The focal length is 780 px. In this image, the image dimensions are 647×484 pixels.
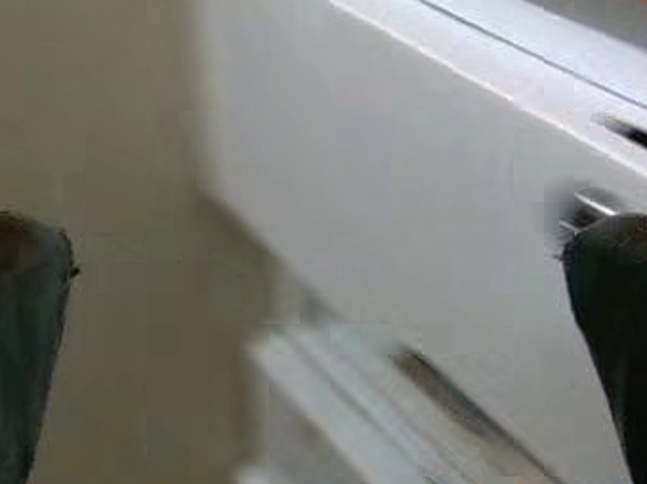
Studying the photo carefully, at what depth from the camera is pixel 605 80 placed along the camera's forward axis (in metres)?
0.207

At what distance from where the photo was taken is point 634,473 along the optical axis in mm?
93

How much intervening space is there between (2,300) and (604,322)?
0.069 metres

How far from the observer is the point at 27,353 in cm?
8.3

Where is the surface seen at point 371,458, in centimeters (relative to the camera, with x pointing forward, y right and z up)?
(44.2, 2.5, -11.8)

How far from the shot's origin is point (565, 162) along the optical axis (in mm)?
208

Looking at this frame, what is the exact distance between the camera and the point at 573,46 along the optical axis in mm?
211

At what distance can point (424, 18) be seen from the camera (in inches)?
9.43

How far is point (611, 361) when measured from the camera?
0.096 meters

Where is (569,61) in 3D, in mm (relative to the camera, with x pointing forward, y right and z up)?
(213, 66, 49)

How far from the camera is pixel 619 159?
7.70 inches

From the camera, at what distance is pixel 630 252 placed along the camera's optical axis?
9.0cm

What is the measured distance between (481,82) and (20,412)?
0.172m

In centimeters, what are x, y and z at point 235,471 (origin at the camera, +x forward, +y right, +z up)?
(63.8, -7.1, -18.4)
